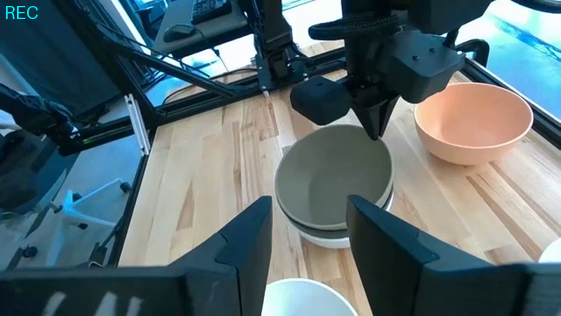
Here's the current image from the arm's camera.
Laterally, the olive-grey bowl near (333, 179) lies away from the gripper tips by 5.2 centimetres right.
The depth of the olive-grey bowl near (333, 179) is 37.3 centimetres.
